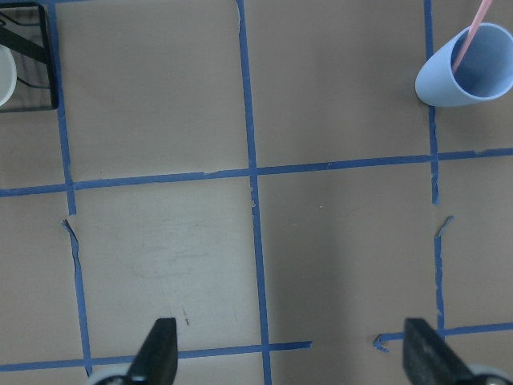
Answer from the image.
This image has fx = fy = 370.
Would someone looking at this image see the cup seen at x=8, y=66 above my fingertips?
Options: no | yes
yes
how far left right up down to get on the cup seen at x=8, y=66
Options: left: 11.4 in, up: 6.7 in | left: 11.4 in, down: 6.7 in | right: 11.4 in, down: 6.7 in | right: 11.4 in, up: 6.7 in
left: 11.4 in, up: 6.7 in
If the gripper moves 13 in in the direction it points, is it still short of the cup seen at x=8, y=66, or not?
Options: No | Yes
No
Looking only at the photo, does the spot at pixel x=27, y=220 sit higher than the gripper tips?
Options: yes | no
yes
